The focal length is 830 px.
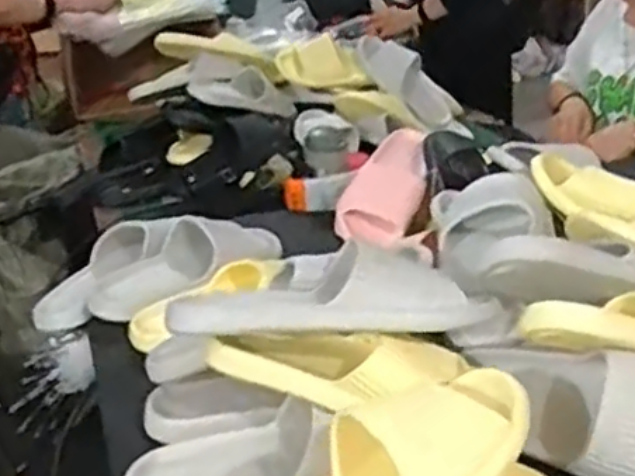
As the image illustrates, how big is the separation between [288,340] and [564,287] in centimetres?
24.1

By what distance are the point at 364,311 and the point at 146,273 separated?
0.427m

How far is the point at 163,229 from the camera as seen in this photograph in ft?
3.590

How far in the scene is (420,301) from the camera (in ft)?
2.249

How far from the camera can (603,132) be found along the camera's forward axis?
1580mm

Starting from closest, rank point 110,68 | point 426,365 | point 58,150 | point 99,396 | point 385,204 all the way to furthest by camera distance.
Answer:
point 426,365
point 99,396
point 385,204
point 58,150
point 110,68

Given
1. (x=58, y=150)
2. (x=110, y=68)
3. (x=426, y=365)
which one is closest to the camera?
(x=426, y=365)

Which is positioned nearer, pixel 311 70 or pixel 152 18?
pixel 311 70

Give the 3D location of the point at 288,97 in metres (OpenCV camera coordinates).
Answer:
(-0.062, -0.306, 1.796)

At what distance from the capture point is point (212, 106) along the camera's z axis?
5.496ft

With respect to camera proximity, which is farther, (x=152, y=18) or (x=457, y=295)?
(x=152, y=18)

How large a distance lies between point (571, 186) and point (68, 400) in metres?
0.605

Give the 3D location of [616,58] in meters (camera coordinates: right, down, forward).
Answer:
(0.621, -0.374, 1.666)

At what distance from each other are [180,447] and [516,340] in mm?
305

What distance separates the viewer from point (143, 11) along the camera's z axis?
2.266m

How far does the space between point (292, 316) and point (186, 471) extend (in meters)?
0.165

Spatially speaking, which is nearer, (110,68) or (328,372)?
(328,372)

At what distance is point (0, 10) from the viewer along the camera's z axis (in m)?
1.963

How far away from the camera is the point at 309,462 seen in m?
0.644

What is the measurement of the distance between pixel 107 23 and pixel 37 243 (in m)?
0.608

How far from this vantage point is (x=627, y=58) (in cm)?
163.9

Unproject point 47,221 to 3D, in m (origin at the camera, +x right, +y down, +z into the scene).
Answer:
(-0.570, -0.038, 1.805)

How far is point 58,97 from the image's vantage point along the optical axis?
97.08 inches
